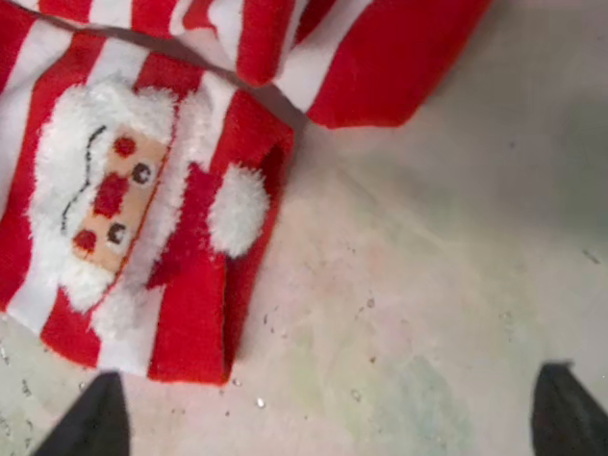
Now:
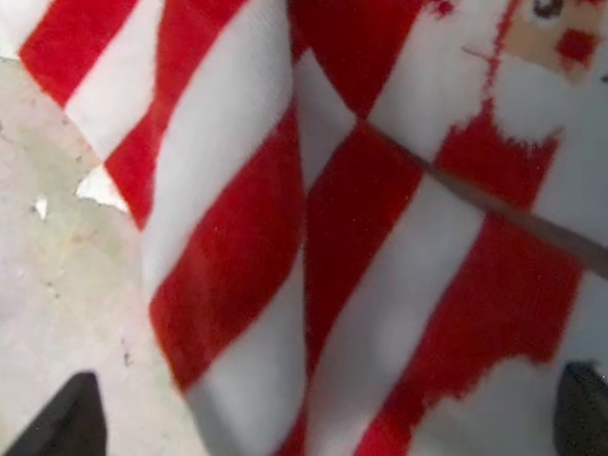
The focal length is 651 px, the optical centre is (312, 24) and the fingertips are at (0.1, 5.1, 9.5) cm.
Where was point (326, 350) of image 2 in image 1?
out of view
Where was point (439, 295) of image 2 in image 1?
[43, 77]
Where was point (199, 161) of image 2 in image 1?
out of view
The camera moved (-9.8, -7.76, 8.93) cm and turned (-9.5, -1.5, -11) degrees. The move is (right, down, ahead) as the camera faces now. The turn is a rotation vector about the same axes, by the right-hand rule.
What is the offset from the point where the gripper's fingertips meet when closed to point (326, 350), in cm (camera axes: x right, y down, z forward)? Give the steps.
Same point in image 1: out of view, so can't triangulate
Estimated depth ≈ 11.5 cm
Right of the camera ≈ 0.2 cm
Down from the camera ≈ 5.4 cm
Offset = (right, down, depth) - fingertips = (0.2, 5.4, 11.5) - (0.1, 5.1, 9.5) = (0.1, 0.3, 2.0) cm
If I closed now, would that point be between the fingertips? no
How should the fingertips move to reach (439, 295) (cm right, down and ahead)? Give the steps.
Same point in image 1: (43, 77)
Lens distortion: small
With the camera's turn undone = (43, 77) rotated by (9.5, 1.5, 11) degrees = (66, -81)
Parallax in y = -81 - 295 = -376 px
Pixels from centre = -81 - 24 = -105 px
Depth = (focal length * move down - pixels from centre * move ahead) / parallax = (651 * (-7.76) - (-105) * 8.93) / (-376) = (-5051.76 - (-937.65)) / (-376) = -4114.11 / (-376) = 10.9 cm
Right of the camera ≈ 2.1 cm
Down from the camera ≈ 4.2 cm
Offset = (right, down, depth) - fingertips = (2.1, 4.2, 10.9) - (0.1, 5.1, 9.5) = (2.0, -0.9, 1.4) cm
If I closed now, would that point be between the fingertips? no
